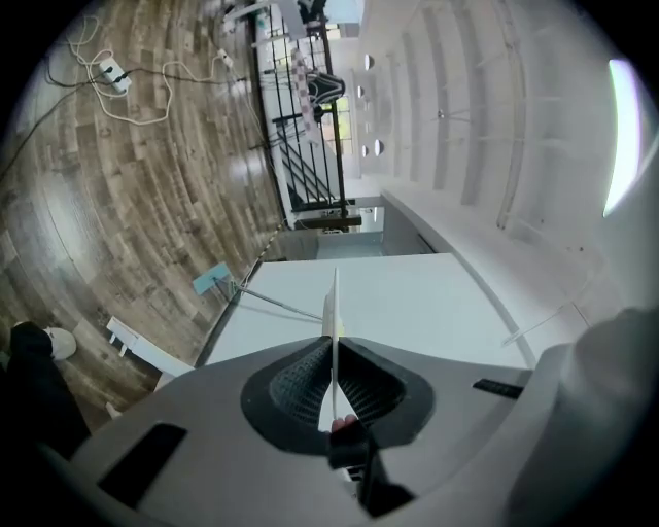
### Say the depth of the spot at (415, 205).
About 2.55 m

### Given the spot at (360, 281) and the spot at (269, 183), return the one farther from the camera.
The spot at (269, 183)

### Is the spot at (252, 134) nearer the camera than the spot at (464, 222) is? (yes/no)
Yes

### Is the camera more than 2 m away from the spot at (232, 246)? (yes/no)
No

### What is the direct line distance between the spot at (252, 134) and the spot at (232, 246)?
About 1.39 m

### Can you tell how far the spot at (313, 218) is from the camera?
About 2.56 m

